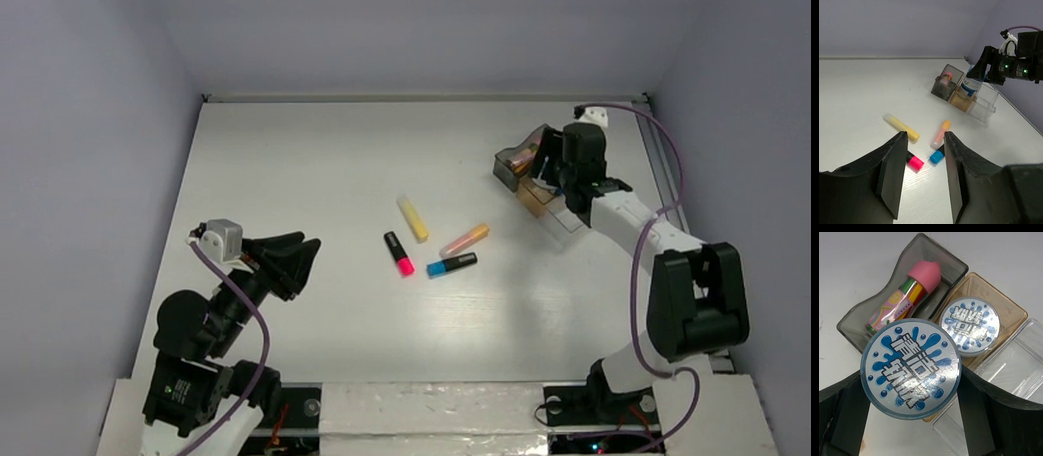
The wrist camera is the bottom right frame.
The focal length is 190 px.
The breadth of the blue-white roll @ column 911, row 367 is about 5.9 cm.
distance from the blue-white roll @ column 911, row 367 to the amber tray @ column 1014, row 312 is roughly 14.6 cm
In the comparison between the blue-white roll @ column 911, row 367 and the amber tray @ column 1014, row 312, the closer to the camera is the blue-white roll.
